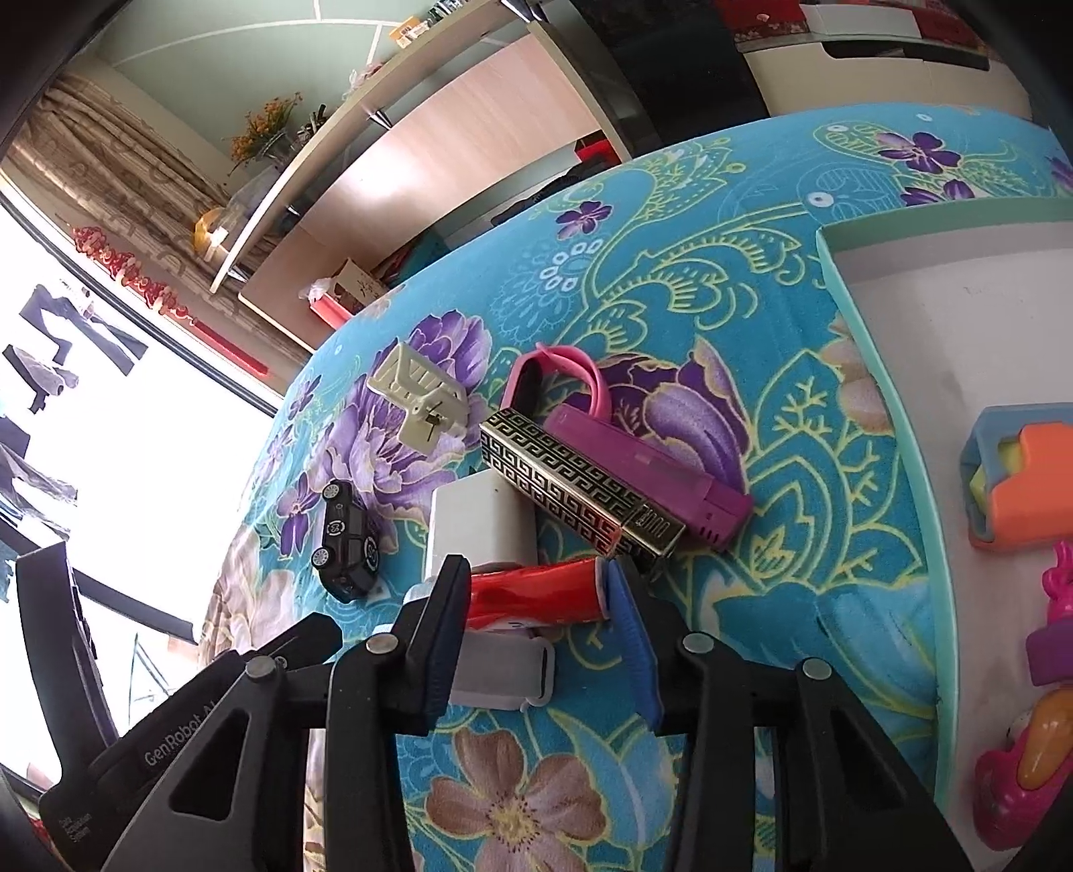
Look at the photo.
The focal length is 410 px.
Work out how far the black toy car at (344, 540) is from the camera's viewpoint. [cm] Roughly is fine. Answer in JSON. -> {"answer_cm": 19}
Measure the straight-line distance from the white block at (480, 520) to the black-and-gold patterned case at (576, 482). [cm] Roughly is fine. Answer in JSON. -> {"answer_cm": 4}
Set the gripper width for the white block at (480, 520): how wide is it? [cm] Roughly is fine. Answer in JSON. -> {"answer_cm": 4}
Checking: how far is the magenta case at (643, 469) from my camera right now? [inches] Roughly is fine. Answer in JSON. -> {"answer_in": 5}
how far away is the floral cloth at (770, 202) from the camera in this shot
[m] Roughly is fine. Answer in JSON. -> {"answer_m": 0.16}
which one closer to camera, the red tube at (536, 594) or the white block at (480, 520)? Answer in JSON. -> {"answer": "red tube"}
